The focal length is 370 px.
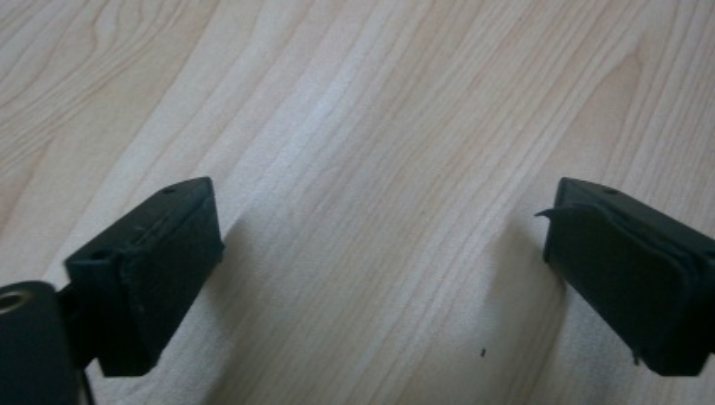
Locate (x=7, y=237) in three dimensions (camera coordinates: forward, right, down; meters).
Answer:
(0.099, -0.095, 0.009)

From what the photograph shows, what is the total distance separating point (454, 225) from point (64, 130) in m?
0.120

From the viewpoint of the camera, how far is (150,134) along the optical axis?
11.1 cm

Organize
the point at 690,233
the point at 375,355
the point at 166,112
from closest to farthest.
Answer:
the point at 690,233 < the point at 375,355 < the point at 166,112

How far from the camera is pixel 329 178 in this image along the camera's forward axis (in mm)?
106

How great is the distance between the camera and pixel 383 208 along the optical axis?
0.102 meters

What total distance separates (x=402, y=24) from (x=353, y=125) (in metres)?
0.044

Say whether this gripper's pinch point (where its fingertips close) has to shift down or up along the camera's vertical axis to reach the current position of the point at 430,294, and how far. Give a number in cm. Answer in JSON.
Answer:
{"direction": "down", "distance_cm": 2.2}

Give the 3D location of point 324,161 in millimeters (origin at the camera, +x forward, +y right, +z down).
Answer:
(107, -10, -12)

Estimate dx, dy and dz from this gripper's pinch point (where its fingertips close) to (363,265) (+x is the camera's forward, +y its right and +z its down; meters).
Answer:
(-0.015, -0.008, 0.015)

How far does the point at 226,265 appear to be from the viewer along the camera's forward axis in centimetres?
9.7

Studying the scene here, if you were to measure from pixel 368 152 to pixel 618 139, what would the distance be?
76 mm

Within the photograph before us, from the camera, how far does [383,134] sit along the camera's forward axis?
11.1 cm

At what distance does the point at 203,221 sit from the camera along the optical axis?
0.080m

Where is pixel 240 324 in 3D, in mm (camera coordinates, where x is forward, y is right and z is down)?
(91, -29, 31)

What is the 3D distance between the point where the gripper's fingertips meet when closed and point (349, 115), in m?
0.031

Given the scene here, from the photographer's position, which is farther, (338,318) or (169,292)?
(338,318)

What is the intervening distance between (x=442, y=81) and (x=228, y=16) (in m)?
0.078

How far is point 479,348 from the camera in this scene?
90 mm

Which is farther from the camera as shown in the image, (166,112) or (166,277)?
(166,112)

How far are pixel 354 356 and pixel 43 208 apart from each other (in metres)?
0.096

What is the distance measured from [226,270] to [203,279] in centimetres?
1.7

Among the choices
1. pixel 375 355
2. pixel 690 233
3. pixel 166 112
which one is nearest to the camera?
pixel 690 233

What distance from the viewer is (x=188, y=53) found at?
0.122 meters

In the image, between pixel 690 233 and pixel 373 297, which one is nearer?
pixel 690 233

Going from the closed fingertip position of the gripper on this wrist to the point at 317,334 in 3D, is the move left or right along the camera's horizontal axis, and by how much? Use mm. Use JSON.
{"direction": "left", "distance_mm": 20}

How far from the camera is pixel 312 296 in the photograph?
94 mm
